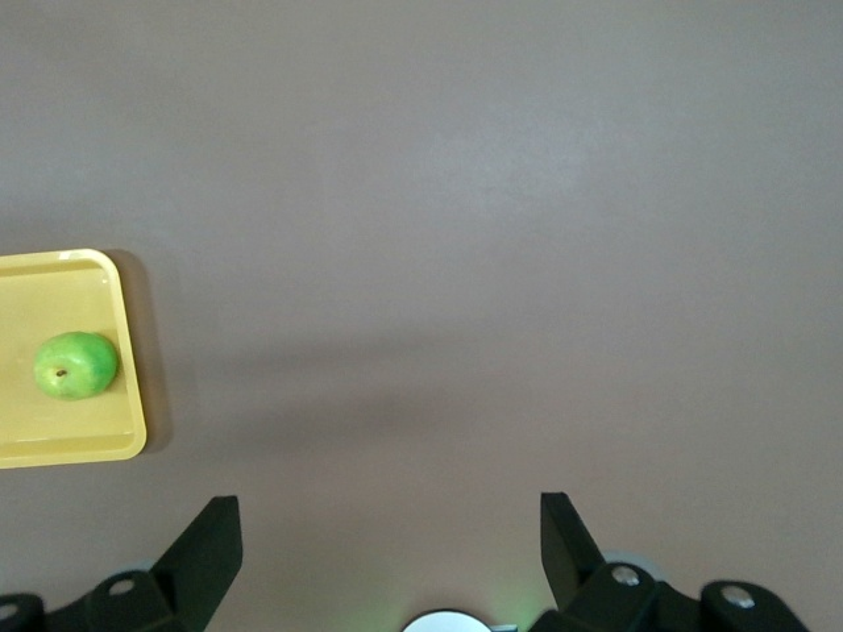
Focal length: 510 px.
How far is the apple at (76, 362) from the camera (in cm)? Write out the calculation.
Actual size ≈ 7.9 cm
Edge pixels: (76, 332), (76, 399)
Size in the image = 399 − 332 = 67 px
Depth = focal length × actual size / size in the image = 510 × 7.9 / 67 = 60.1 cm
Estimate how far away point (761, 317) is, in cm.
59.9
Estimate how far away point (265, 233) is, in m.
0.612
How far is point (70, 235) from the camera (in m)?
0.624
